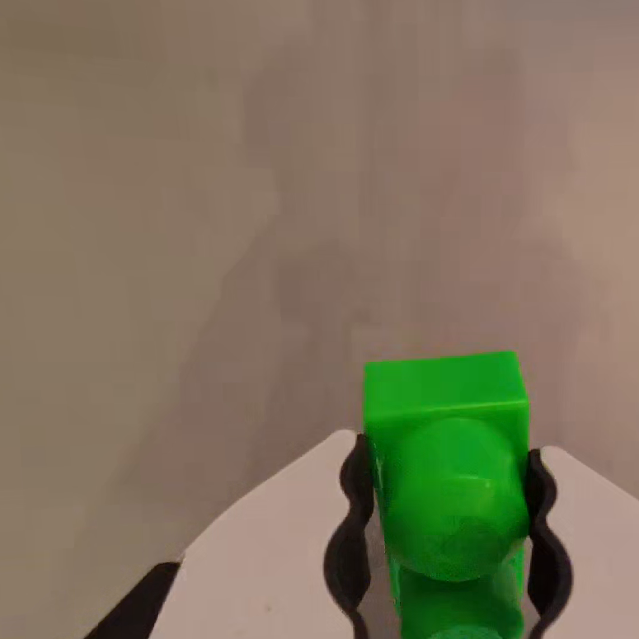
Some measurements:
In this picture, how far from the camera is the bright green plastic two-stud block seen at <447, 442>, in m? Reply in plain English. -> The camera sees the bright green plastic two-stud block seen at <447, 442> at a depth of 0.116 m.
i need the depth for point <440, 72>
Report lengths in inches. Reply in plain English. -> The depth of point <440, 72> is 9.2 in.
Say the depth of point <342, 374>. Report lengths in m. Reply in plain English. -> The depth of point <342, 374> is 0.210 m.
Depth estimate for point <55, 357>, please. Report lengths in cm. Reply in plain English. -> Point <55, 357> appears at a camera distance of 23.1 cm.
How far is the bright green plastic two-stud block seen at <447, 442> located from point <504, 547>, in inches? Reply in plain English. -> The real-world distance between the bright green plastic two-stud block seen at <447, 442> and point <504, 547> is approximately 0.8 in.
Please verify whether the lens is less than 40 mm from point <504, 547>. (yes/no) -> No
